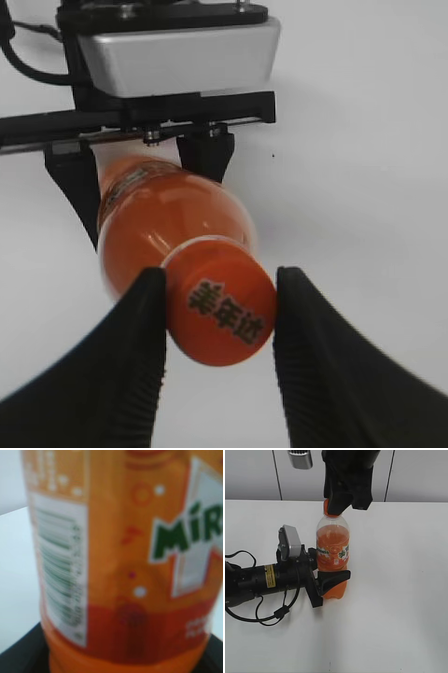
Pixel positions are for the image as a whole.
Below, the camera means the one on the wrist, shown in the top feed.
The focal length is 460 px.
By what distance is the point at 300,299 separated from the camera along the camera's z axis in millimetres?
98

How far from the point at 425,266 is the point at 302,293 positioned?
14.17 inches

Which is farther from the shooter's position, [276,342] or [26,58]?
[26,58]

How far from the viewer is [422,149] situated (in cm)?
39.9

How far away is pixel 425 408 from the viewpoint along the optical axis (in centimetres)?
6.4

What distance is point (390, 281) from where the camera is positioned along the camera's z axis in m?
0.412

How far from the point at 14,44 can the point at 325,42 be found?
0.753 feet

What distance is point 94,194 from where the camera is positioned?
0.772 ft

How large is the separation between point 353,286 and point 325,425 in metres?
0.347

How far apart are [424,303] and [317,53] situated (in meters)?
0.244

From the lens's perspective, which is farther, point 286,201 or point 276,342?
point 286,201

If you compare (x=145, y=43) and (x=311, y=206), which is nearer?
(x=145, y=43)

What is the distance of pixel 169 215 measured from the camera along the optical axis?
0.153 m

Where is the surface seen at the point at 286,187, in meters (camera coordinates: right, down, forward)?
(0.052, -0.029, 0.374)

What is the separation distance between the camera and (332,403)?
0.067 metres

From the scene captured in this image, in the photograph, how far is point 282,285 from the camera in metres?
0.107

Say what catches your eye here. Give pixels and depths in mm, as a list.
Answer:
- small round orange screw cap (222, 312): 115 mm

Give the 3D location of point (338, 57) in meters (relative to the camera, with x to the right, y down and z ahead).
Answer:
(0.092, -0.135, 0.366)
